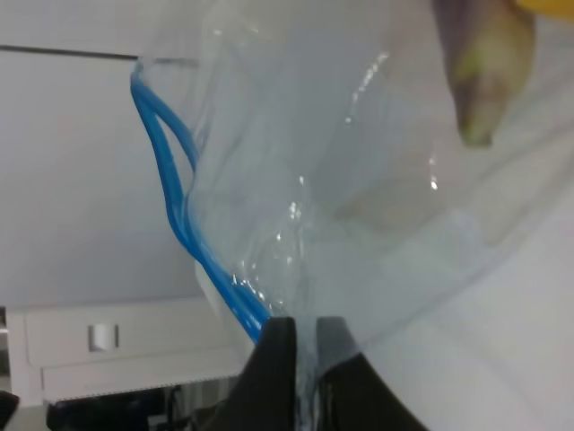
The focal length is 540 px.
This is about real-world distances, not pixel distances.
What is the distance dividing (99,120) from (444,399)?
526 millimetres

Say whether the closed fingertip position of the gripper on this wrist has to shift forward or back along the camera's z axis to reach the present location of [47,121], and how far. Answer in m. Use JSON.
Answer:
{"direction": "forward", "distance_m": 0.520}

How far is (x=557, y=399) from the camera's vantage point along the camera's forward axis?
8.39 inches

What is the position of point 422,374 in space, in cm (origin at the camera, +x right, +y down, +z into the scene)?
(7.2, 8.5, 29.5)

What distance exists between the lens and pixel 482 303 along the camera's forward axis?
0.254 meters

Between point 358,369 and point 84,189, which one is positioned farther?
point 84,189

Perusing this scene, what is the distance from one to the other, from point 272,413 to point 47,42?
61.8 centimetres

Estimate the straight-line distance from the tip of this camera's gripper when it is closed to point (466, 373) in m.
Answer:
0.172

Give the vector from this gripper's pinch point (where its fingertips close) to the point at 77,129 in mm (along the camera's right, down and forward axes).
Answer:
(-253, -132, 533)

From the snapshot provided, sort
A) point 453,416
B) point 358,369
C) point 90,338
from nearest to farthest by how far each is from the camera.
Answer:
1. point 358,369
2. point 453,416
3. point 90,338

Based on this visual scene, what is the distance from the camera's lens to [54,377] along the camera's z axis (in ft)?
4.458

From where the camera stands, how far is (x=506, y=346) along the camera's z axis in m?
0.239

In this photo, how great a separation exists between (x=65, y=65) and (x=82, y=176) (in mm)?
135

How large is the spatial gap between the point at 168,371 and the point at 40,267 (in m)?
0.787

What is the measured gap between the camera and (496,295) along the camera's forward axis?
245 mm

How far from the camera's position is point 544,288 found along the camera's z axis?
218 mm

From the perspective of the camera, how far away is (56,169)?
2.191 ft

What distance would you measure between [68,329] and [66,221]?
70.6 centimetres

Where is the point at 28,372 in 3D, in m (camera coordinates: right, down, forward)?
(-0.633, 0.378, 1.340)

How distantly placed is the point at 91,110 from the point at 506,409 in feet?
1.845

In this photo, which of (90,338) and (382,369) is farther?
(90,338)

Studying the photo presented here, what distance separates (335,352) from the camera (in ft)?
0.324

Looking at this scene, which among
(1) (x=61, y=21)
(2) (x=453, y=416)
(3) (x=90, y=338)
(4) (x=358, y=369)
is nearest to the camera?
(4) (x=358, y=369)

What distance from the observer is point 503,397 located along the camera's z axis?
0.240 meters

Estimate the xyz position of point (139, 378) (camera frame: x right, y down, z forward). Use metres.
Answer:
(-0.387, 0.419, 1.425)

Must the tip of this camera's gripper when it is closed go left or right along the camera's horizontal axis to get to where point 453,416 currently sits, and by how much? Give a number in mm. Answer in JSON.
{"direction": "right", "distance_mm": 79}

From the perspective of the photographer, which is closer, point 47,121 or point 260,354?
point 260,354
